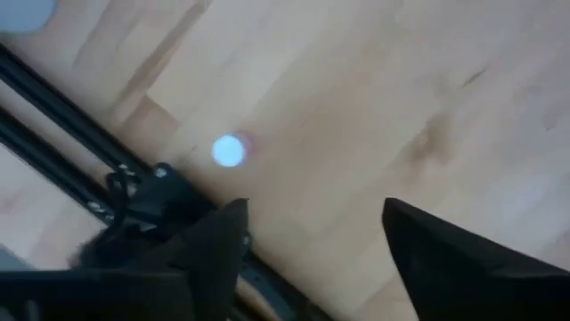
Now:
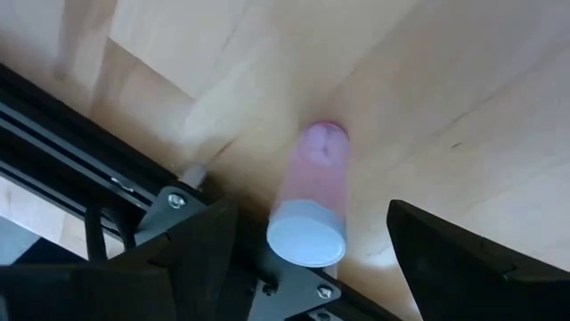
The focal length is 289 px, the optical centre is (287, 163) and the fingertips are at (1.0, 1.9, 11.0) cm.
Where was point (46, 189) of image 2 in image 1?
[74, 184]
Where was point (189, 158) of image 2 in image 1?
[169, 159]
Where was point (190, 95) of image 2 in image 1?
[179, 122]
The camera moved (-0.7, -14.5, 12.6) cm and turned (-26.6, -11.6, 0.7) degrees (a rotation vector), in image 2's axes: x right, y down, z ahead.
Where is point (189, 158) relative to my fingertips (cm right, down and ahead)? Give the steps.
In image 1: (169, 159)
Lens distortion: small
With the camera's turn undone = (169, 159) rotated by (26.6, 11.6, -0.7) degrees = (223, 19)
Parallax in y = 19 - 158 = -139 px
Pixels from centre = 19 - 163 = -144 px
Depth = (focal length * move down - pixels from centre * move ahead) / parallax = (289 * (-14.5) - (-144) * 12.6) / (-139) = (-4190.5 - (-1814.4)) / (-139) = -2376.1 / (-139) = 17.1 cm
Right of the camera = (x - centre x) * depth / focal length = (189 - 287) * 17.1 / 289 = -5.8 cm
Down from the camera = (y - centre y) * depth / focal length = (158 - 163) * 17.1 / 289 = -0.3 cm
From the fingertips = (right, down, depth) - fingertips = (-5.8, -0.3, 17.1) - (1.0, 1.9, 11.0) = (-6.8, -2.2, 6.1) cm
Between the fingers? no
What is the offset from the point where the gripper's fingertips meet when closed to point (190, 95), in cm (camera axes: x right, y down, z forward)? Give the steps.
In image 1: (179, 122)
Lens distortion: small
With the camera's turn undone = (179, 122) rotated by (26.6, 11.6, -0.7) degrees = (227, -28)
Parallax in y = -28 - 95 = -123 px
Pixels from centre = -28 - 163 = -191 px
Depth = (focal length * move down - pixels from centre * move ahead) / parallax = (289 * (-14.5) - (-191) * 12.6) / (-123) = (-4190.5 - (-2406.6)) / (-123) = -1783.9 / (-123) = 14.5 cm
Right of the camera = (x - centre x) * depth / focal length = (190 - 287) * 14.5 / 289 = -4.9 cm
Down from the camera = (y - centre y) * depth / focal length = (95 - 163) * 14.5 / 289 = -3.4 cm
From the fingertips = (right, down, depth) - fingertips = (-4.9, -3.4, 14.5) - (1.0, 1.9, 11.0) = (-5.9, -5.3, 3.5) cm
Between the fingers? no
